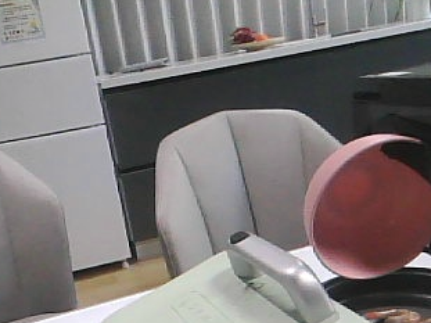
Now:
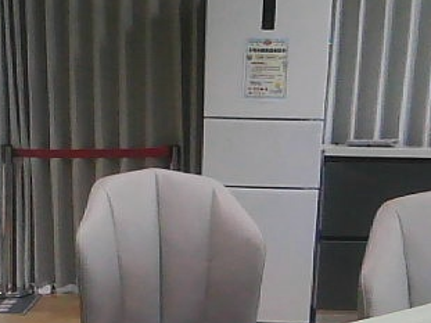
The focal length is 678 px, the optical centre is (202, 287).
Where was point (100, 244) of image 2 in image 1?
out of view
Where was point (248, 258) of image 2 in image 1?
[48, 221]
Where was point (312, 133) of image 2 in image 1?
[83, 68]
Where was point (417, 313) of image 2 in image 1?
[193, 277]
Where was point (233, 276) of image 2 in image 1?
[37, 242]
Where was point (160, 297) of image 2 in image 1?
out of view
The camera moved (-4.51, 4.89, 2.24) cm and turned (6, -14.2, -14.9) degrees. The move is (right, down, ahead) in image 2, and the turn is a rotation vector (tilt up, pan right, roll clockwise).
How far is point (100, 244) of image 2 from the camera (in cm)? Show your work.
Same point in image 1: out of view, so can't triangulate
Depth ≈ 164.6 cm
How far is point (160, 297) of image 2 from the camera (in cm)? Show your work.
Same point in image 1: out of view, so can't triangulate
Depth ≈ 178.7 cm
